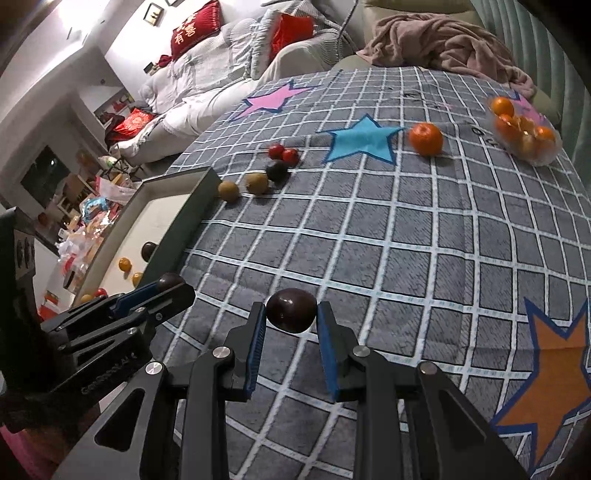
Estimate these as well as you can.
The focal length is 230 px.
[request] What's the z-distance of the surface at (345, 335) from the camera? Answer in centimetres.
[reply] 9.0
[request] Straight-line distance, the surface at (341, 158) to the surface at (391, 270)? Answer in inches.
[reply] 5.9
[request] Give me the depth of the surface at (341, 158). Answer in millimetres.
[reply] 244
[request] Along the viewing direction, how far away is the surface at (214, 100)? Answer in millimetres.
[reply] 1114
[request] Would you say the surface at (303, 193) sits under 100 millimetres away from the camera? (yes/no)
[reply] no
